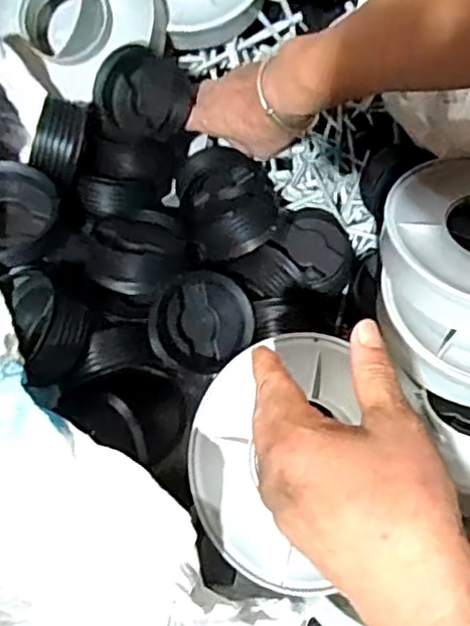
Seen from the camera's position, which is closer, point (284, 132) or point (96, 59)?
point (284, 132)

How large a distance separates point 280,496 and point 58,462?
0.524 ft

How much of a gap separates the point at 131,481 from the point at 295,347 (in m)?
0.12

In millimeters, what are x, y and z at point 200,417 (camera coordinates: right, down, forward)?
(-18, 69, 434)

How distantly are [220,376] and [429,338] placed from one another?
0.14 m

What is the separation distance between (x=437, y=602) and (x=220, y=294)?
0.31 meters

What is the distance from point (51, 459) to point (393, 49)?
0.970 ft

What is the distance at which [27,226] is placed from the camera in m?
0.50

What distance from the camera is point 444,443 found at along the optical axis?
408 mm

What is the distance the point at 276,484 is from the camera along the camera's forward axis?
0.832 feet

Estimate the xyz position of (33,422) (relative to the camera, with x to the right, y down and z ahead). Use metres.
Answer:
(-0.104, 0.058, 0.371)

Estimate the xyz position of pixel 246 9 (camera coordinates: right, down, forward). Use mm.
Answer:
(14, -283, 574)

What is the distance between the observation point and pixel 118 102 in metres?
0.53

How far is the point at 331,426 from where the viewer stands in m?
0.26

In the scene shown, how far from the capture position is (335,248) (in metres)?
0.51

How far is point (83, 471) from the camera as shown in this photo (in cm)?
36.6

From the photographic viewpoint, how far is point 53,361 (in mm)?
470

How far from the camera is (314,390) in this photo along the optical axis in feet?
1.32

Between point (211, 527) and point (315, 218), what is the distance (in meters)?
0.26
